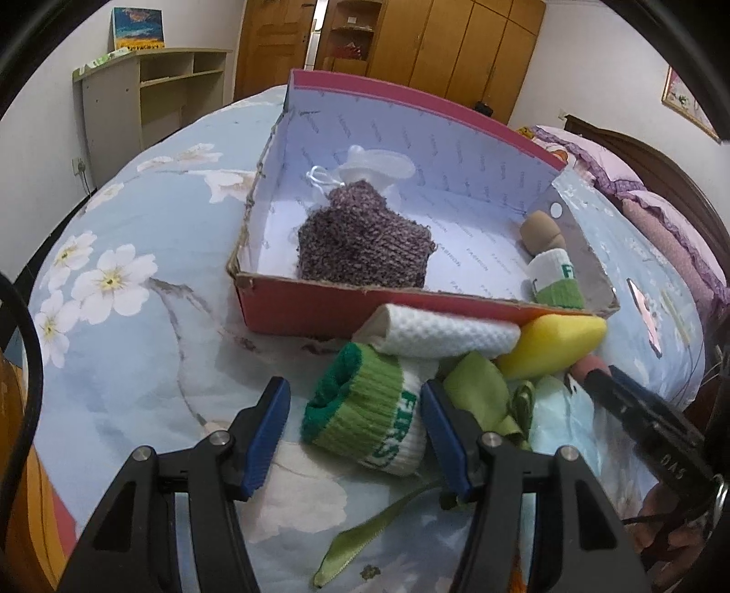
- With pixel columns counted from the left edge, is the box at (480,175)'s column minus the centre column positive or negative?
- positive
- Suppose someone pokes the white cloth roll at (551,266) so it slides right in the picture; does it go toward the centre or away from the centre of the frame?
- away from the centre
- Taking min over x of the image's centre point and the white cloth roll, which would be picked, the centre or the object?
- the centre
